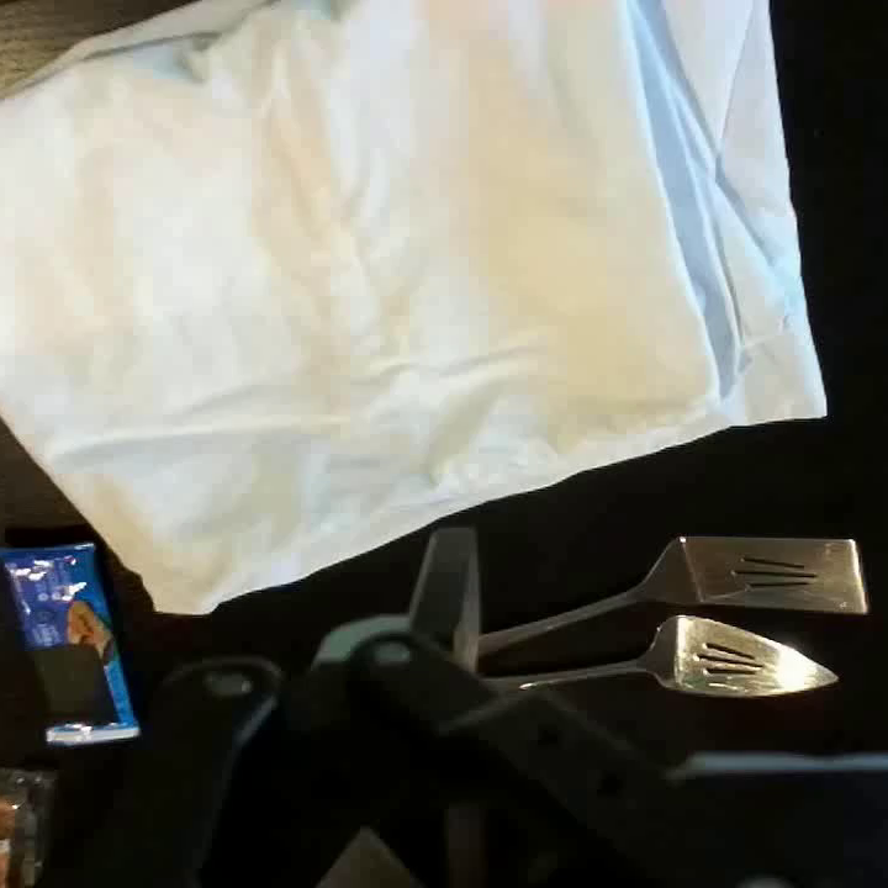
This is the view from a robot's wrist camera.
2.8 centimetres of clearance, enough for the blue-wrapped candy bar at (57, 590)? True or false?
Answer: false
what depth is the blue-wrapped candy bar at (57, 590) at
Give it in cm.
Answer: 47.5 centimetres
